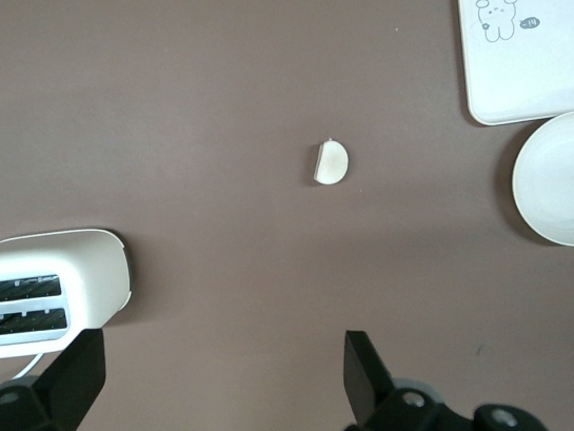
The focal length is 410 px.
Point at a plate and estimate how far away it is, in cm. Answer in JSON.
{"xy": [549, 163], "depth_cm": 60.9}
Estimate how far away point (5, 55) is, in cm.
62.3
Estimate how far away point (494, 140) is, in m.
0.613
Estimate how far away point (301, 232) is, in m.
0.633
